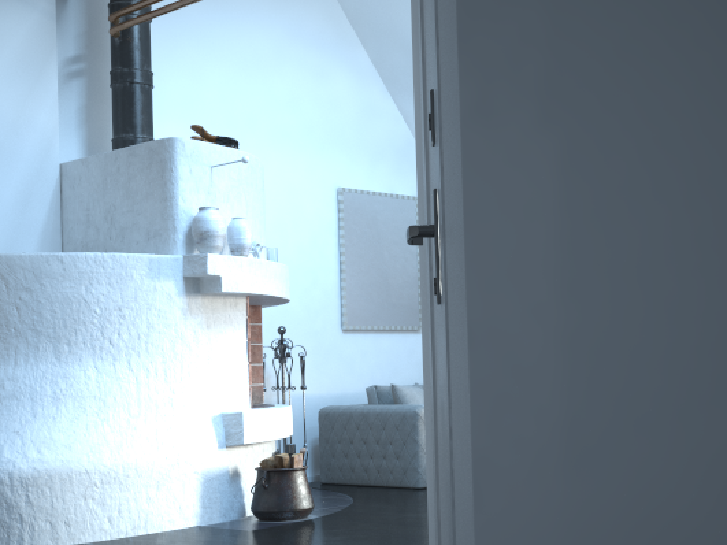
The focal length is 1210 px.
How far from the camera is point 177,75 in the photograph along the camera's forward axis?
30.0ft

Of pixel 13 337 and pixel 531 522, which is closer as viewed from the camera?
pixel 531 522

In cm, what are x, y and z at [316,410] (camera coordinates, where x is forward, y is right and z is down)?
(984, -38, 112)

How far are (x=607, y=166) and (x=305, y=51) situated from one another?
348 inches

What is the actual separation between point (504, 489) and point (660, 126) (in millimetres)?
491

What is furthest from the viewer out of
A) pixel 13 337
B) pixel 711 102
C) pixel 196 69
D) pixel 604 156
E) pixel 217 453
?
pixel 196 69

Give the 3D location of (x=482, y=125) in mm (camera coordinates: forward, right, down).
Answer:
(1572, 154, -189)

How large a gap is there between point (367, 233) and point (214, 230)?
128 inches

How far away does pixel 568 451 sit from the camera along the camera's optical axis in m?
1.45

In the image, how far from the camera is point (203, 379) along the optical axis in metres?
7.31

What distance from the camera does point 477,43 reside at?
5.20 feet

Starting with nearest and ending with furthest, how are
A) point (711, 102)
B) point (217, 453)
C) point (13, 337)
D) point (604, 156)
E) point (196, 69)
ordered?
1. point (711, 102)
2. point (604, 156)
3. point (13, 337)
4. point (217, 453)
5. point (196, 69)

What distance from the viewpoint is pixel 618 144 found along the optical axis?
1424 mm

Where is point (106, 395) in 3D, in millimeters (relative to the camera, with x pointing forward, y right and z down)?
(6856, -1437, 688)

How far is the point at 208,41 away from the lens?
9378 millimetres

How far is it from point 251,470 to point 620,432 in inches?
251

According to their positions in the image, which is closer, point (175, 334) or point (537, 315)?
point (537, 315)

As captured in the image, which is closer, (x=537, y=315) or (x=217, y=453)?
(x=537, y=315)

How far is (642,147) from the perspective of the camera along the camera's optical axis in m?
1.40

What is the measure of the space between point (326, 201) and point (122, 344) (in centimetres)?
344

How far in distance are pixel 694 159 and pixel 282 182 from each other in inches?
335

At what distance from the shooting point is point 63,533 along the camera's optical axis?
647cm

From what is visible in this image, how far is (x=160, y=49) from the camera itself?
29.7 feet
